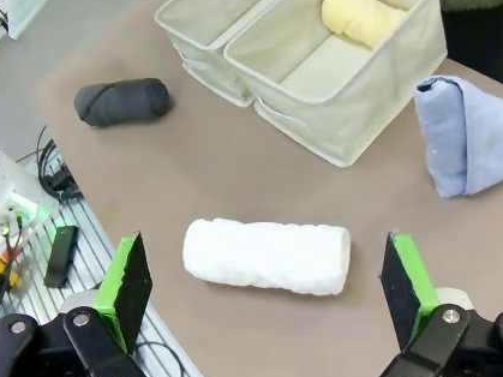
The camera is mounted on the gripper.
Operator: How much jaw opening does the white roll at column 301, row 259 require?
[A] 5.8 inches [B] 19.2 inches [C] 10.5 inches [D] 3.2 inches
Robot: D
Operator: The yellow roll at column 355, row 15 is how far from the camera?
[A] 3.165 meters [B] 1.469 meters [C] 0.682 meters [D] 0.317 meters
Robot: C
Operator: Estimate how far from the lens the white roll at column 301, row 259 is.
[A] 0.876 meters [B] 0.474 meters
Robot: B
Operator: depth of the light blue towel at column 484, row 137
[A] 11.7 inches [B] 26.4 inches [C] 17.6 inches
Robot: C
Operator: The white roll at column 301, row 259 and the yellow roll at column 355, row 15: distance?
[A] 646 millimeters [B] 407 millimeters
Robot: B
